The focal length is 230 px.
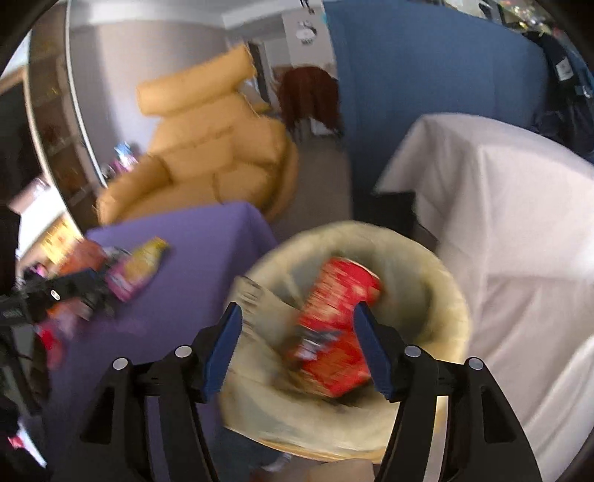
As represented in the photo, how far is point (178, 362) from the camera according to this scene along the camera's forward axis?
0.213 ft

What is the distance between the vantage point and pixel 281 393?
0.14m

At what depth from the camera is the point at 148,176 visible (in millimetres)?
747

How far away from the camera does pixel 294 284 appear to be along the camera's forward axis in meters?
0.27

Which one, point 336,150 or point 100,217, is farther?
point 336,150

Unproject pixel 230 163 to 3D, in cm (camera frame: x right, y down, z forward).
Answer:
(-28.4, -37.0, 90.8)

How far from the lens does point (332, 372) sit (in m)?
0.15

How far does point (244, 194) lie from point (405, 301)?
0.49m

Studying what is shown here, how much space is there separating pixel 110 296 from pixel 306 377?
331mm

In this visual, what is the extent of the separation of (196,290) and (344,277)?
7.47 inches

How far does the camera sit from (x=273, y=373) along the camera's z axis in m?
0.16

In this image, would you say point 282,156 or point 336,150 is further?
point 336,150

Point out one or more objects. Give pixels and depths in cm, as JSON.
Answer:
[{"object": "bin", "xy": [438, 297], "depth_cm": 17.6}, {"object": "snack bag", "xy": [141, 266], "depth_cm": 31.1}, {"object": "blurred red trash", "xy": [334, 315], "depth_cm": 21.5}]

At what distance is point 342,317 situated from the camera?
214 millimetres

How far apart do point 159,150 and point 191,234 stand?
0.84 metres

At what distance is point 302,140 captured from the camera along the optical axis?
105.04 inches

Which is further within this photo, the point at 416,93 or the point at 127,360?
the point at 416,93

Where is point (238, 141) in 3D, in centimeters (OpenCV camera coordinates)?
(-20.0, -37.0, 70.7)
